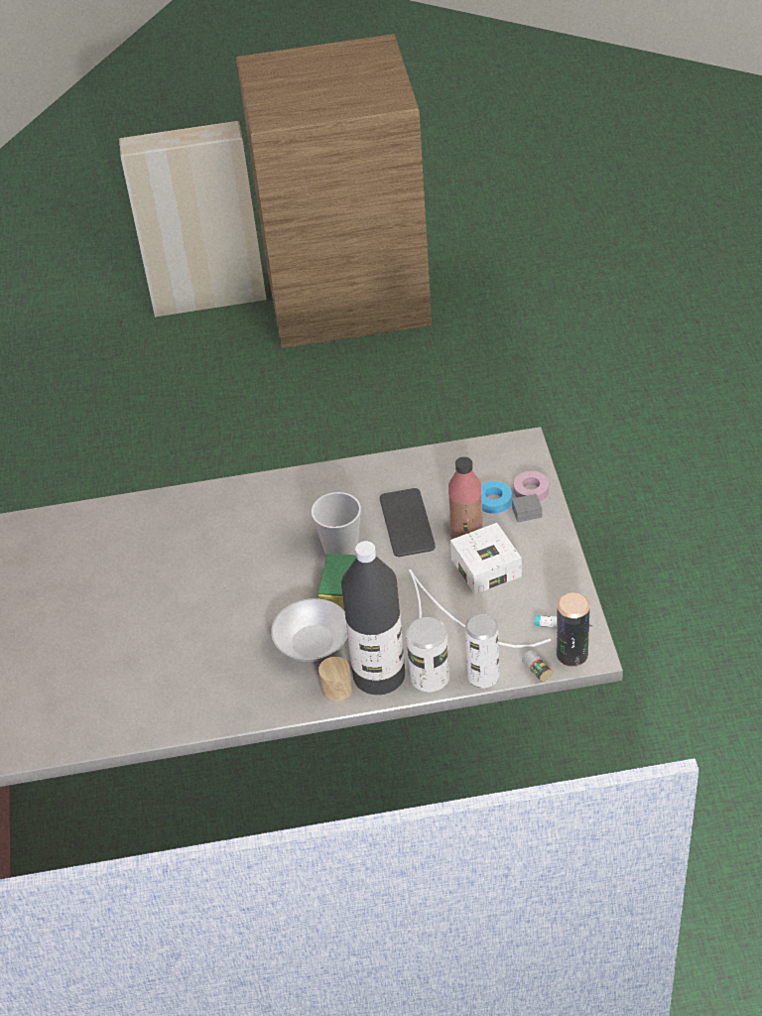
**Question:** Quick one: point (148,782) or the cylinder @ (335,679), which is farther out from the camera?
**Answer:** Point (148,782)

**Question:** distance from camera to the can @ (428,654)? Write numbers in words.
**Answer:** Two hundred sixty-six centimetres

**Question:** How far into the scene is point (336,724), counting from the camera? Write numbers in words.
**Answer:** Two hundred seventy-three centimetres

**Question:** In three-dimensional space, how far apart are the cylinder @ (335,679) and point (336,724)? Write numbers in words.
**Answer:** Eight centimetres

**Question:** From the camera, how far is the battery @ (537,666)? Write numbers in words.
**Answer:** Two hundred seventy-three centimetres

